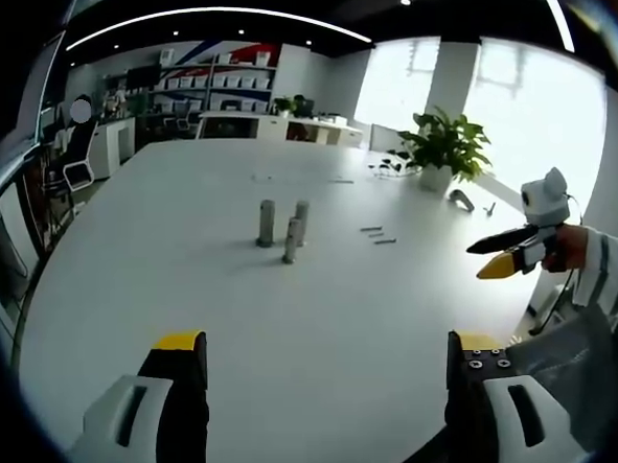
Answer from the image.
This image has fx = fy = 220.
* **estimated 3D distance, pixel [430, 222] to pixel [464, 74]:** 2.72 m
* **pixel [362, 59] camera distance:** 3.47 m
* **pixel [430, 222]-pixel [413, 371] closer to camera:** pixel [413, 371]
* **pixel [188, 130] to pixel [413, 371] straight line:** 5.15 m
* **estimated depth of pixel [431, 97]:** 2.22 m
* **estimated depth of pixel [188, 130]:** 3.88 m
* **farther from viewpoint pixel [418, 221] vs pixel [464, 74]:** pixel [464, 74]
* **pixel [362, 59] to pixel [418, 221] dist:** 4.71 m
